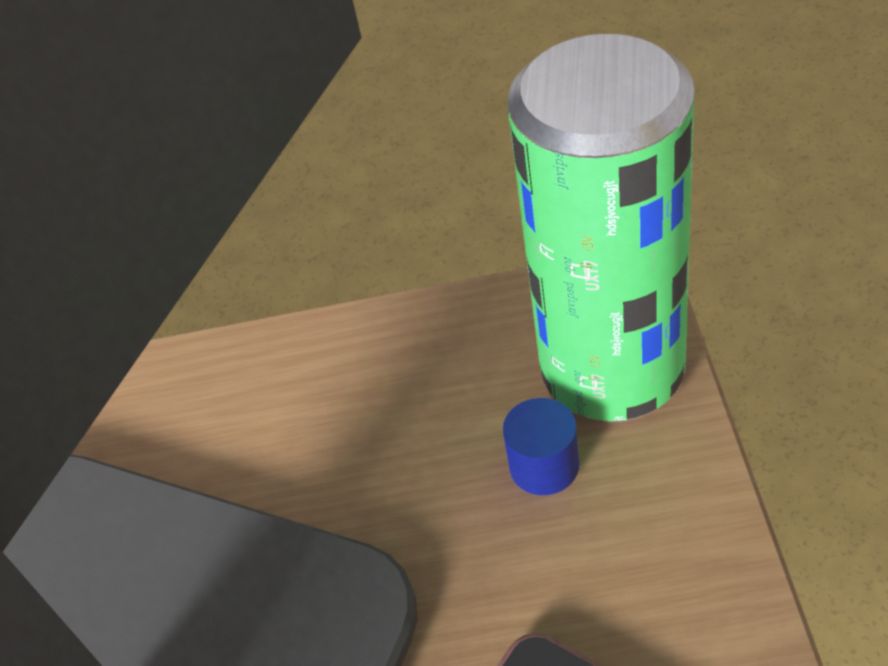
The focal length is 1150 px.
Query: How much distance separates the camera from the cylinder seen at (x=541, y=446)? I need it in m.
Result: Roughly 0.384 m.
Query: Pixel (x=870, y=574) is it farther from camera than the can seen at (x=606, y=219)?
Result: yes
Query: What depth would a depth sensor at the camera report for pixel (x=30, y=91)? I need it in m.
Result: It's roughly 0.274 m from the lens.
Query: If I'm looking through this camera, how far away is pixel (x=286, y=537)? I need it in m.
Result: 0.391 m or so.
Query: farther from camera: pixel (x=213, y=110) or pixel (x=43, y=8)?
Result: Pixel (x=213, y=110) is the more distant one.
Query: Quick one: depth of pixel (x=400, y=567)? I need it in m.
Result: I'd say 0.379 m.
